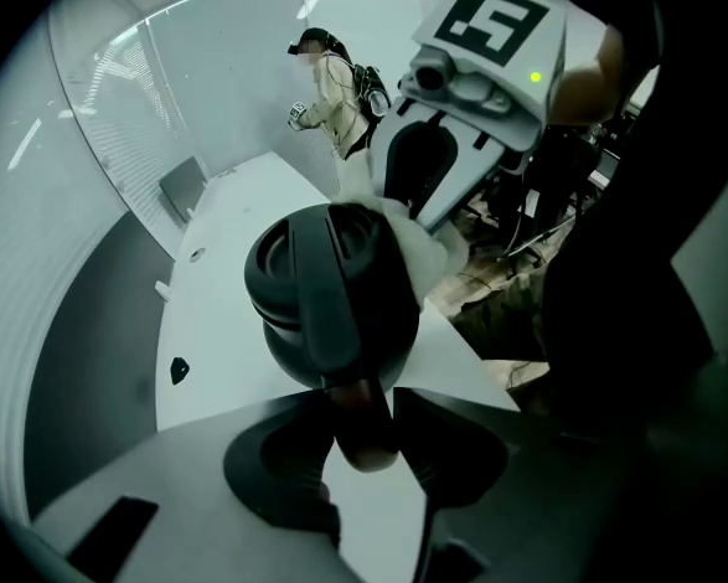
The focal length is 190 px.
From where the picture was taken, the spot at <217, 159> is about 120.6cm away.
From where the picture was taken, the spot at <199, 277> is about 43.1cm away.
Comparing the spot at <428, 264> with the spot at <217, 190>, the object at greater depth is the spot at <217, 190>.
